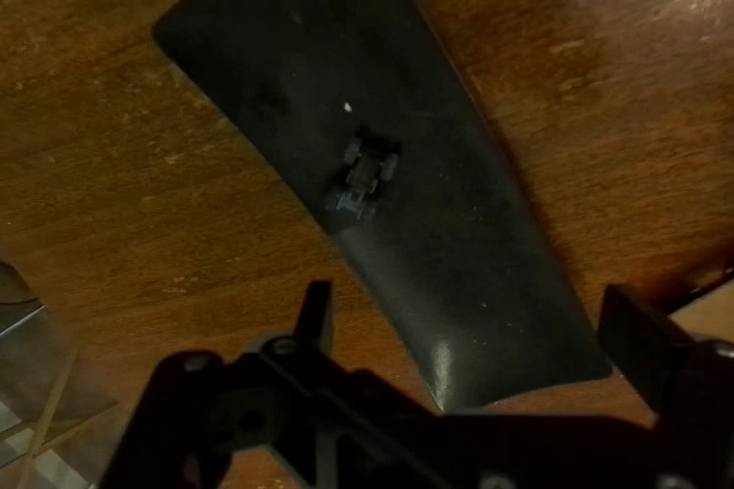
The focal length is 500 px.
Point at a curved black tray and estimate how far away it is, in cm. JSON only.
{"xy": [463, 257], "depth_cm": 26.7}
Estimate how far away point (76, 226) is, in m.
0.324
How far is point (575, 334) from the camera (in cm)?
26.2
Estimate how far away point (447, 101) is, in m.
0.220
